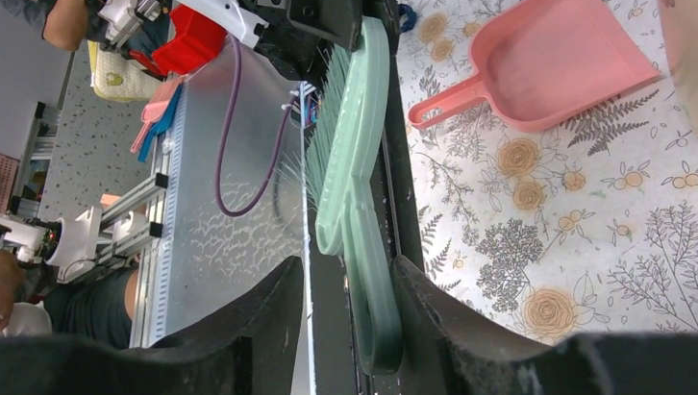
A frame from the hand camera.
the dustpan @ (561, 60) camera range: 0.400 meters
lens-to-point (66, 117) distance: 2.123 meters
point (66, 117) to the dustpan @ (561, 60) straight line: 2.402 meters
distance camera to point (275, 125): 0.667 meters
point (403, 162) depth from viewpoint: 0.486 meters
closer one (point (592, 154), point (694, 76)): point (694, 76)
